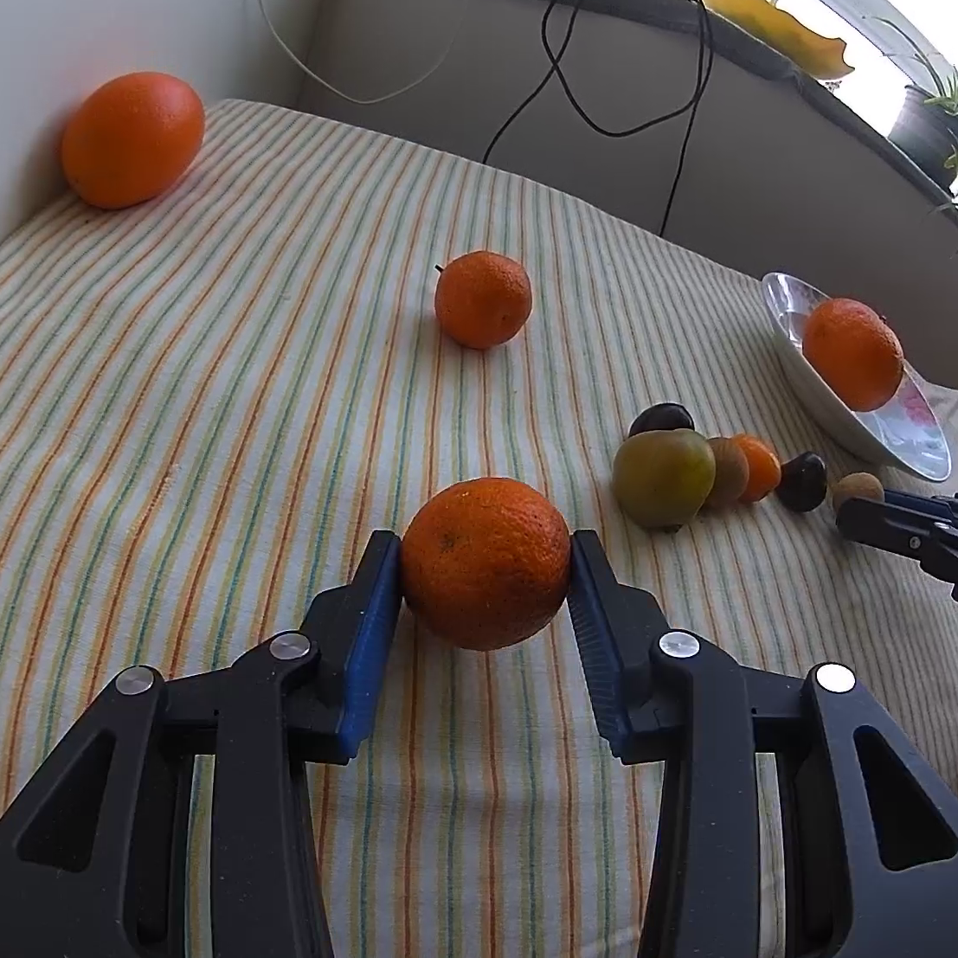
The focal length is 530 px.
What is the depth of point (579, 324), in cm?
24.1
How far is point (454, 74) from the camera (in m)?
0.451
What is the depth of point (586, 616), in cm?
9.4
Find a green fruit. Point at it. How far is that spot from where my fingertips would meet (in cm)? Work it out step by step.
Where the fingertips would meet: pixel (484, 547), depth: about 13.1 cm
Green fruit: pixel (665, 472), depth: about 15.7 cm
Forward = object depth - fingertip depth = 15.7 - 13.1 = 2.6 cm
Right of the fingertips: about 5.6 cm
Down from the fingertips: about -1.5 cm
Distance = sqrt(forward^2 + right^2 + down^2) = sqrt(2.6^2 + 5.6^2 + (-1.5)^2) = 6.4 cm
